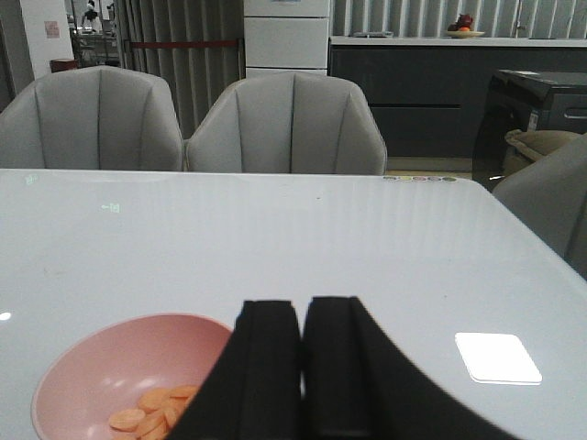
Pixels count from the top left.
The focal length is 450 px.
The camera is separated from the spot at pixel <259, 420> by 0.071 m.
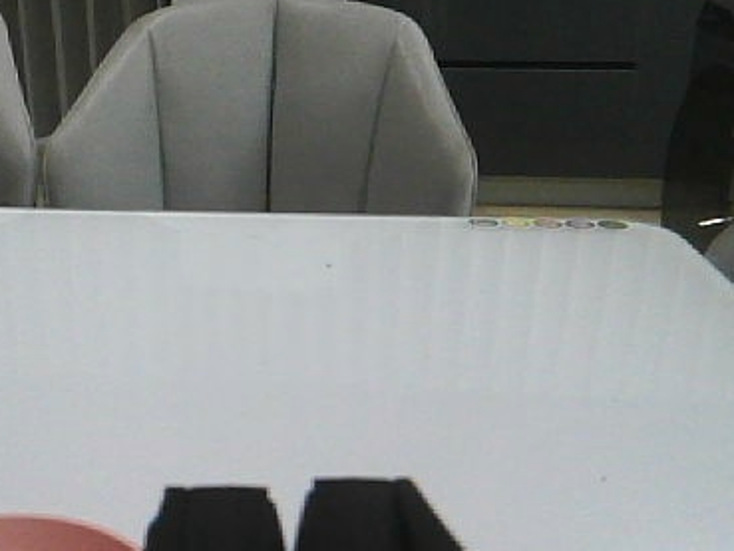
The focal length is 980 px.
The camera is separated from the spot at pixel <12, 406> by 0.538 m.
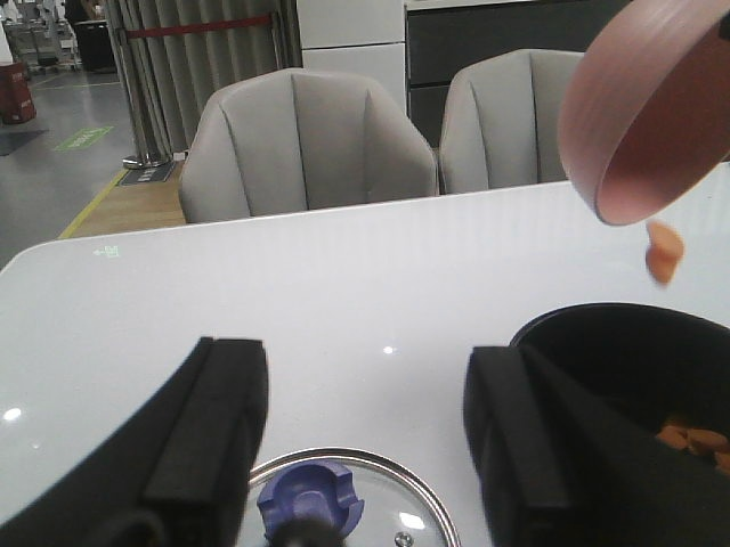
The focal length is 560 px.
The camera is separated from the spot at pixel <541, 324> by 0.411 m.
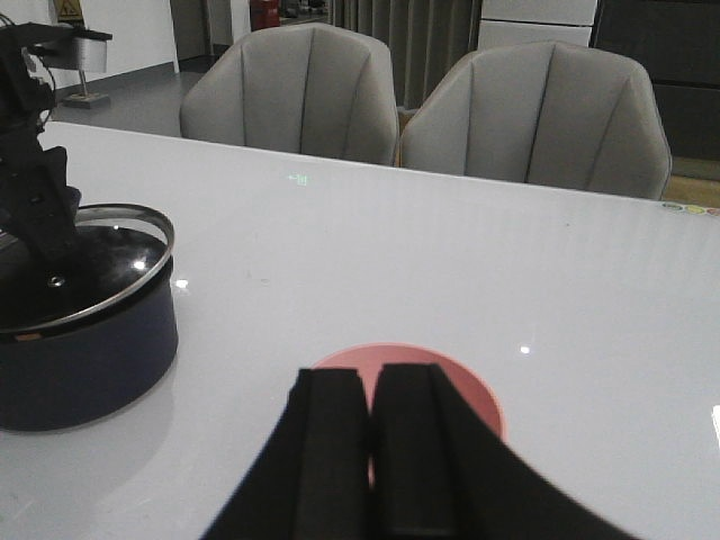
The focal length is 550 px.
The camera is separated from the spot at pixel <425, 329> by 0.523 m.
